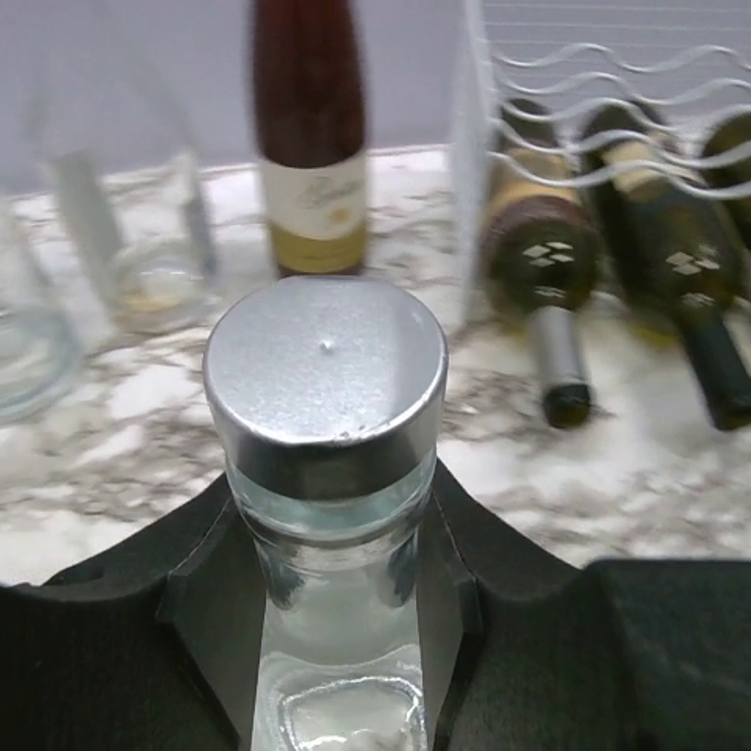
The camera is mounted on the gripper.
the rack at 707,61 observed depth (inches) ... 18.0
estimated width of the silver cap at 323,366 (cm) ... 3.2
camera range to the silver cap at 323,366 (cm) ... 8.1
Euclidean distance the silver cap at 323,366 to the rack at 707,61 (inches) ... 20.3
